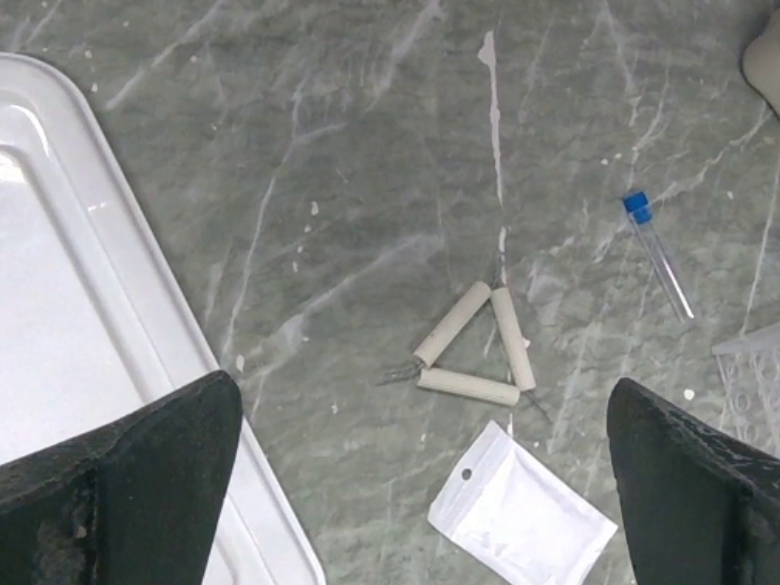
(1) With pixel rows counted downward from the top edge, which has the smaller row number, the blue-capped tube at (658, 253) or the triangle at (475, 345)? Format: JSON
Solution: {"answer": "the blue-capped tube"}
(2) After a 180-degree roll of the camera about its lens axis, is the blue-capped tube at (658, 253) pictured to the right or left of the triangle at (475, 345)? Format: JSON
Solution: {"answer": "left"}
(3) To pan the camera from the blue-capped tube at (658, 253) toward the white packet at (522, 520), which way should it not turn, right or left? Format: JSON
Solution: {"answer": "right"}
(4) A graduated filter darkens the photo progressively toward its top edge. Which of the triangle at (475, 345) or the blue-capped tube at (658, 253) gets darkened more? Format: JSON
Solution: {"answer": "the blue-capped tube"}
